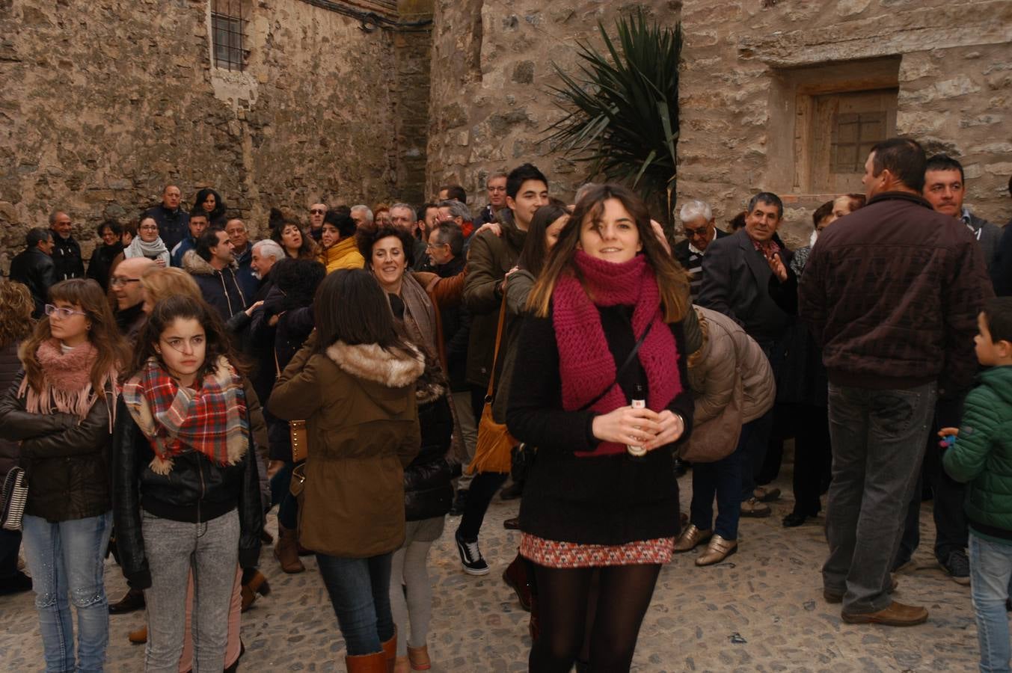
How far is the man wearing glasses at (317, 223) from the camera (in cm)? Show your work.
Edges: (323, 203), (314, 241)
Physical size ≈ 38.5 cm
Size in the image = √((323 − 314)² + (241 − 203)²) = 39 px
Focal length ≈ 890 px
Depth = focal length × physical size ÷ size in the image = 890 × 38.5 ÷ 39 = 878.6 cm
